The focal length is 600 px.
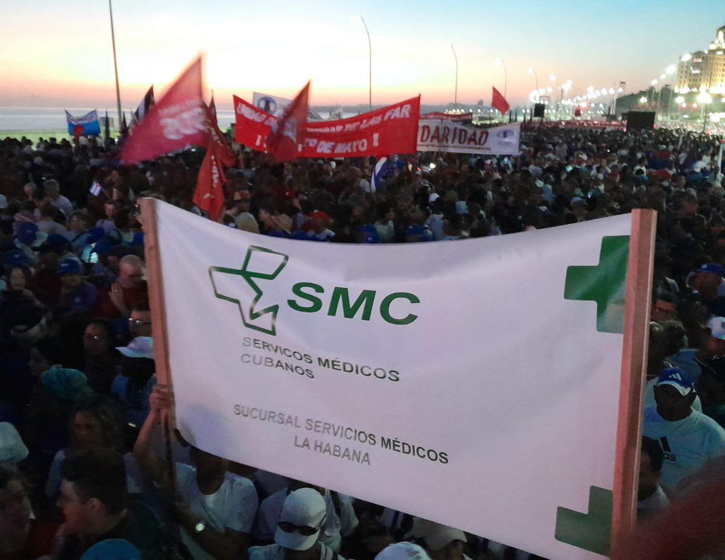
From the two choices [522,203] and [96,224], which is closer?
[96,224]

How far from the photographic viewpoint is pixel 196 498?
292 centimetres

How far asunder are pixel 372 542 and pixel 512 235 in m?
1.72

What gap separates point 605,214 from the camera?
321 inches

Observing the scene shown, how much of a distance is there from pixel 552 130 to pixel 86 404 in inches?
1950

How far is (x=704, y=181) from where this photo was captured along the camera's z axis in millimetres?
13312

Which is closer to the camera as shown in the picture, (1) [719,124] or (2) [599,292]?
(2) [599,292]

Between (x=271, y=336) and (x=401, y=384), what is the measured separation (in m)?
0.59

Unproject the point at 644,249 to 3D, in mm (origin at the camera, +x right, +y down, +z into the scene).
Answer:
(813, -88, 1728)

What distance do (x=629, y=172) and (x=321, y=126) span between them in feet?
28.0

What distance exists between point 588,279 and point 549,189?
1029 centimetres

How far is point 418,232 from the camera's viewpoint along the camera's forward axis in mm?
7242

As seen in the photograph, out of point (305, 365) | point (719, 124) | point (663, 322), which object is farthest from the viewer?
point (719, 124)

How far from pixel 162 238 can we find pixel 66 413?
1430 millimetres

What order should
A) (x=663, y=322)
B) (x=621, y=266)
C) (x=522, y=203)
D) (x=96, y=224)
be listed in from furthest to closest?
1. (x=522, y=203)
2. (x=96, y=224)
3. (x=663, y=322)
4. (x=621, y=266)

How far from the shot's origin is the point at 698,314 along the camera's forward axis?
457 centimetres

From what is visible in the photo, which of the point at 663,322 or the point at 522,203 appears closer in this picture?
the point at 663,322

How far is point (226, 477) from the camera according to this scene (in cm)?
297

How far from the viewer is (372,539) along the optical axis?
2895 millimetres

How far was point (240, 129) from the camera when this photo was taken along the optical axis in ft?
29.9

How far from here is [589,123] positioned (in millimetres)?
75438

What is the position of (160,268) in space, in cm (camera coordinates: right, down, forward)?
(-90, -5, 266)

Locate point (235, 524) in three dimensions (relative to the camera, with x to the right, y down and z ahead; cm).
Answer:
(-61, 118, 289)
